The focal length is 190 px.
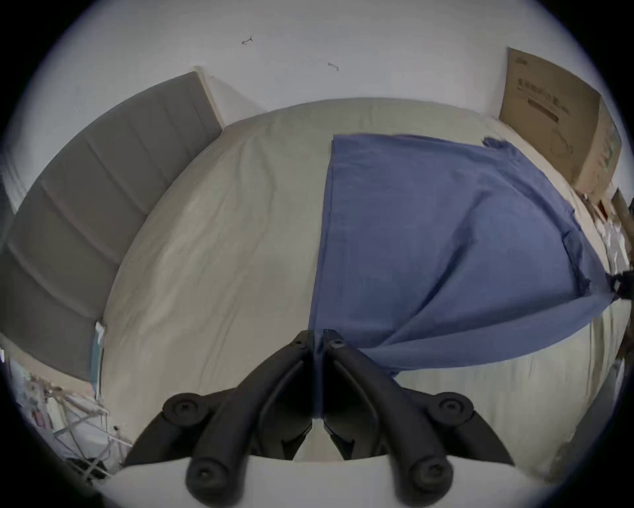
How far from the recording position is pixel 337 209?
231 mm

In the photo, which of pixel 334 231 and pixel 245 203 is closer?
pixel 334 231

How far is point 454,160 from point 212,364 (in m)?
0.454

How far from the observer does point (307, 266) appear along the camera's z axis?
19.6 cm

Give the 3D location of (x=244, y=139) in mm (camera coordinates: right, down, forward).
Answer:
(-222, -352, 479)

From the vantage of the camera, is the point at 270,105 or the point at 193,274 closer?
the point at 193,274

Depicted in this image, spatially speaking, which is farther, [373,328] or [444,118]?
[444,118]

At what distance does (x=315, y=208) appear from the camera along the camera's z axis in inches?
9.51

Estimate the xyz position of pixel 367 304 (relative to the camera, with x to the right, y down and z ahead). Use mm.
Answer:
(45, 44, 160)

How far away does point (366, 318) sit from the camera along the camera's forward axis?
153 mm

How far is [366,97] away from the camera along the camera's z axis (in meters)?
0.581

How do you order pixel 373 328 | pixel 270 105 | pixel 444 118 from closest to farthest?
pixel 373 328, pixel 444 118, pixel 270 105

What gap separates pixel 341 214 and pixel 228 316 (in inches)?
6.91

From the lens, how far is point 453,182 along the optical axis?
0.710ft

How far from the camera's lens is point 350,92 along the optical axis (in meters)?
0.636

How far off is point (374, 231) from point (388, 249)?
0.090 feet

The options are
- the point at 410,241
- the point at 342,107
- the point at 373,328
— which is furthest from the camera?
the point at 342,107

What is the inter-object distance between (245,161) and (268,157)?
2.41 inches

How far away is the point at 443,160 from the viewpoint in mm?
248

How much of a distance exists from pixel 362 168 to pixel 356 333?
238mm

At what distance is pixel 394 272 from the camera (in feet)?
0.560

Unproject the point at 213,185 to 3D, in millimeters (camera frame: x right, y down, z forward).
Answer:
(-221, -148, 346)

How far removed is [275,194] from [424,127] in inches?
16.40
